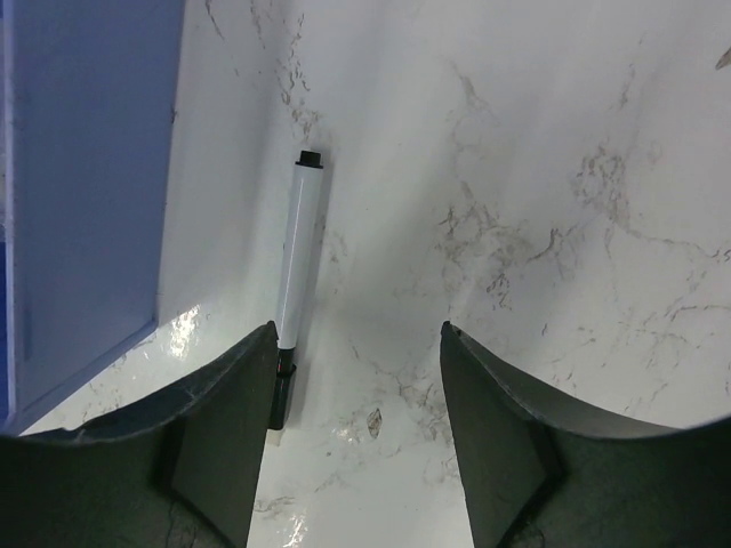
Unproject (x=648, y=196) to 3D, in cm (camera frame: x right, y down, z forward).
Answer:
(9.6, -2.6, 14.9)

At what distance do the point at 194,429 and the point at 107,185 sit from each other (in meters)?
0.09

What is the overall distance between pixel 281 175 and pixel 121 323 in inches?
2.94

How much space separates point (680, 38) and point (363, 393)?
0.525ft

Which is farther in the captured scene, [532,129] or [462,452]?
[532,129]

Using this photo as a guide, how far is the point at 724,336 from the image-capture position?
0.16 m

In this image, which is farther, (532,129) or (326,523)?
(326,523)

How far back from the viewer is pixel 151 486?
61 millimetres

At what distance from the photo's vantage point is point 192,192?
0.16 metres

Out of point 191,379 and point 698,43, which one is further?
point 698,43

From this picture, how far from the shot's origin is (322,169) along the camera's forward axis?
153 millimetres

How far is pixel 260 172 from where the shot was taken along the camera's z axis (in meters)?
0.16

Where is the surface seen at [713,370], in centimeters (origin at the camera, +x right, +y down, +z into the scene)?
(12.7, 3.5, 16.1)

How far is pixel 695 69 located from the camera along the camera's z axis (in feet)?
0.45

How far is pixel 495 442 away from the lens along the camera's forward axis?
0.09 meters

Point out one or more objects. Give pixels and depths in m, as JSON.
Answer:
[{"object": "purple-blue bin", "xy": [80, 171], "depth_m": 0.114}, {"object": "thin white pen", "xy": [295, 274], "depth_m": 0.162}]

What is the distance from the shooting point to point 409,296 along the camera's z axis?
16.5 centimetres

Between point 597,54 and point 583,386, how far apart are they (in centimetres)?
11.6
